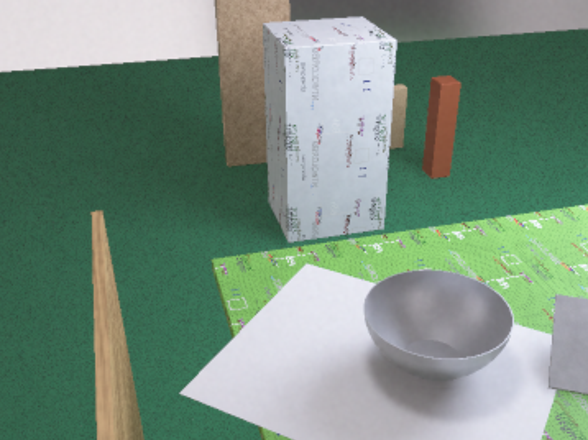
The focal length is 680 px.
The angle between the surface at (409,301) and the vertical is 33°.
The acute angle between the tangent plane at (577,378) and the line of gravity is 67°.
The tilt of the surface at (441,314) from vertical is 41°.
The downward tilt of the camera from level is 29°.
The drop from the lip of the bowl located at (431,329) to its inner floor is 4.0 inches.
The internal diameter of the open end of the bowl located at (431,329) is 9.3 inches.
